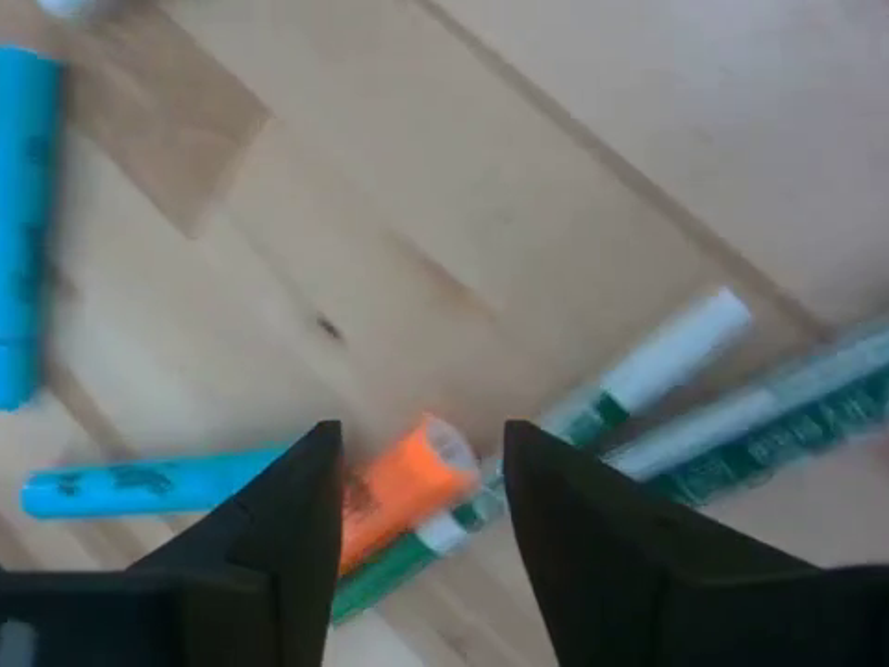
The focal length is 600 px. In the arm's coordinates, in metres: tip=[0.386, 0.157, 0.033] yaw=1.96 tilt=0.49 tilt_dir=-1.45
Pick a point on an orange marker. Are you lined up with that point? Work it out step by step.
Orange marker: at (423, 475)
Spot straight below the gripper: (488, 379)
Gap right in the image ~ -0.010 m
Gap up in the image ~ -0.021 m
Image right, in the arm's axes = (cos(yaw), sin(yaw)) = (cos(1.96), sin(1.96)) = (-0.379, 0.925)
Image up, in the arm's axes = (-sin(yaw), cos(yaw)) = (-0.925, -0.379)
Move = gap right * image right + gap up * image up = -0.010 * (-0.379, 0.925) + (-0.021) * (-0.925, -0.379) = (0.023, -0.001) m
New position = tip + move = (0.386, 0.157) + (0.023, -0.001) = (0.409, 0.156) m
Distance to move = sqrt(0.023**2 + (-0.001)**2) = 0.023 m
Lined up (within 0.02 m)? 0.023 >= 0.02, so no
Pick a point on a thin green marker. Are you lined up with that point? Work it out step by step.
Thin green marker: at (706, 327)
Spot straight below the gripper: (488, 379)
Gap right in the image ~ 0.044 m
Gap up in the image ~ 0.019 m
Image right, in the arm's axes = (cos(yaw), sin(yaw)) = (cos(1.96), sin(1.96)) = (-0.379, 0.925)
Image up, in the arm's axes = (-sin(yaw), cos(yaw)) = (-0.925, -0.379)
Move = gap right * image right + gap up * image up = 0.044 * (-0.379, 0.925) + 0.019 * (-0.925, -0.379) = (-0.034, 0.033) m
New position = tip + move = (0.386, 0.157) + (-0.034, 0.033) = (0.352, 0.190) m
Distance to move = sqrt((-0.034)**2 + 0.033**2) = 0.047 m
Lined up (within 0.02 m)? 0.047 >= 0.02, so no
